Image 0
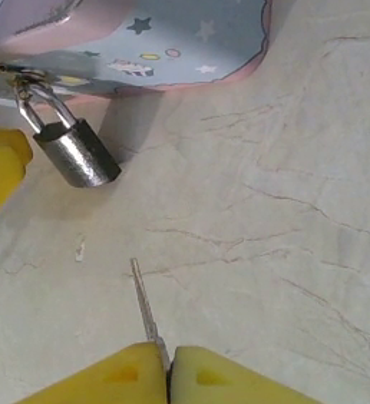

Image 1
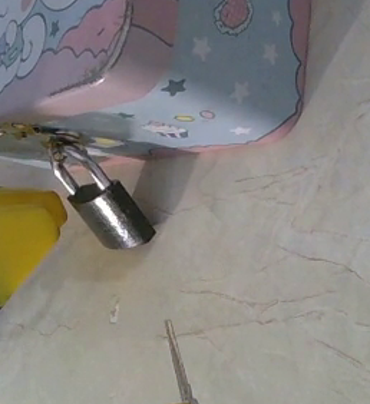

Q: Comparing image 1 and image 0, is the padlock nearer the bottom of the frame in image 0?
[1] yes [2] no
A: 2
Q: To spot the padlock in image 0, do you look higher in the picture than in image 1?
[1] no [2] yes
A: 2
